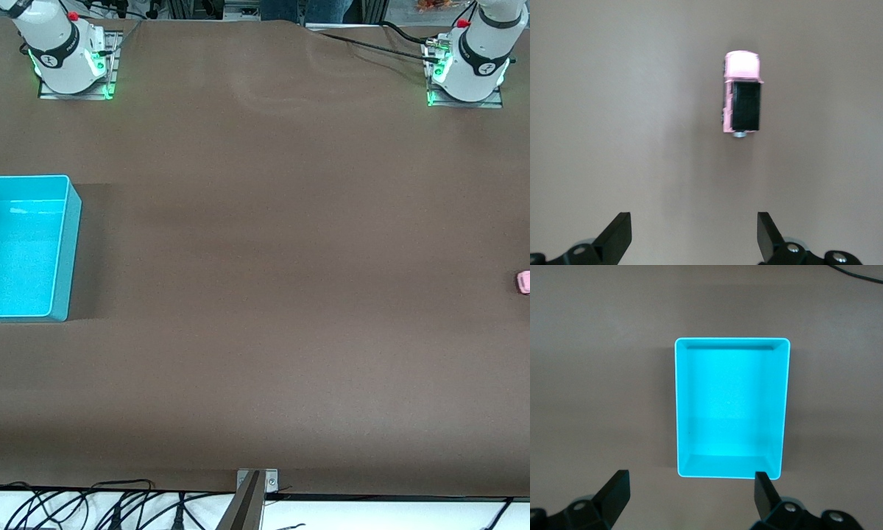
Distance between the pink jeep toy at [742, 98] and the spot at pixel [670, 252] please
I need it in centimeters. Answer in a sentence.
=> Taking depth into account, the pink jeep toy at [742, 98] and the spot at pixel [670, 252] are 29.1 cm apart.
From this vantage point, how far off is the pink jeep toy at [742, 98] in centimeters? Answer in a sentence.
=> The range from the camera to the pink jeep toy at [742, 98] is 30.5 cm.
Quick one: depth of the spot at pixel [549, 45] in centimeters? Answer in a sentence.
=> The estimated depth of the spot at pixel [549, 45] from the camera is 31.1 cm.
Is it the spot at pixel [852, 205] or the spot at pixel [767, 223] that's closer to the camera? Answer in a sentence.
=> Looking at the spot at pixel [852, 205] and the spot at pixel [767, 223], what sits nearer the lens is the spot at pixel [767, 223].
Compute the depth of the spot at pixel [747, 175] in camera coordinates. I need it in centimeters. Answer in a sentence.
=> The distance between the camera and the spot at pixel [747, 175] comes out to 37.0 cm.
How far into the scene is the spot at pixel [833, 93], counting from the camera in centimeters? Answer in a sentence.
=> The spot at pixel [833, 93] lies at roughly 36.7 cm from the camera.
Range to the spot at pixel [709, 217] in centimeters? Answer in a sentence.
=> Seen from the camera, the spot at pixel [709, 217] lies at a depth of 37.2 cm.
